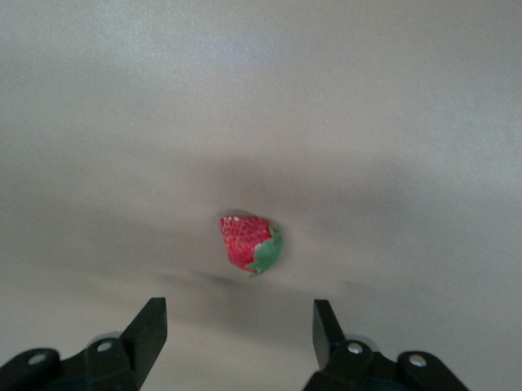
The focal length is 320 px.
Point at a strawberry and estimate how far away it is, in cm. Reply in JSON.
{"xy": [253, 242], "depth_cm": 16.4}
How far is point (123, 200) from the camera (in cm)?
18.5
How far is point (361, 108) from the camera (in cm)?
16.8
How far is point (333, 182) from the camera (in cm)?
17.9
